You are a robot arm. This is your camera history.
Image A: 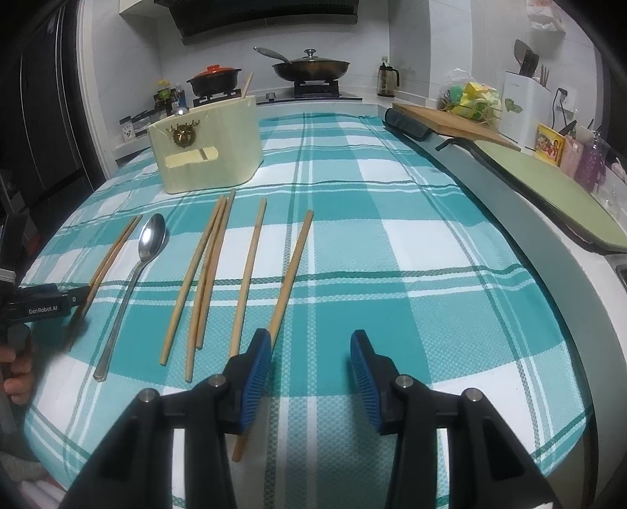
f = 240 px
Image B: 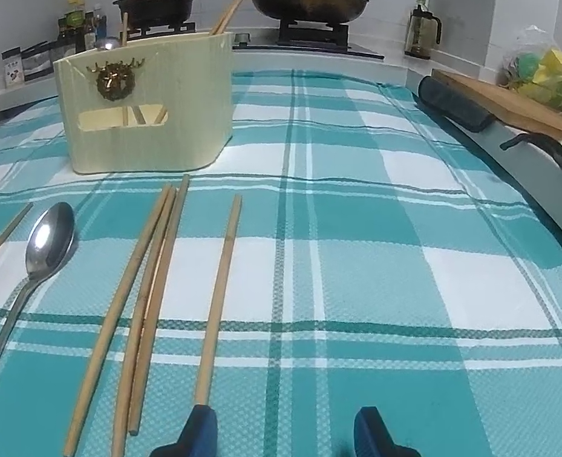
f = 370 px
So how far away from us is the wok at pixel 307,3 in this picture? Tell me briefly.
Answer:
Roughly 81.4 centimetres.
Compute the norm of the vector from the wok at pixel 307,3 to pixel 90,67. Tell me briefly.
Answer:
Around 71.3 centimetres.
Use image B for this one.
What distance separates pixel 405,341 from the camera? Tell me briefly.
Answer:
Pixel 405,341 sits about 17.5 centimetres away.
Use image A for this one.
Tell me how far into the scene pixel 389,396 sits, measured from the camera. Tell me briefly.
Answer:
7.1 centimetres or so.
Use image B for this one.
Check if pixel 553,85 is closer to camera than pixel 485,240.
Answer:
No.
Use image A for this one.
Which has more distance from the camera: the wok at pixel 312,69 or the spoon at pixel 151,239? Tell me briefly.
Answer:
I think the wok.
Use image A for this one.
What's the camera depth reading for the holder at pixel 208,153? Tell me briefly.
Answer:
Close to 30.0 centimetres.
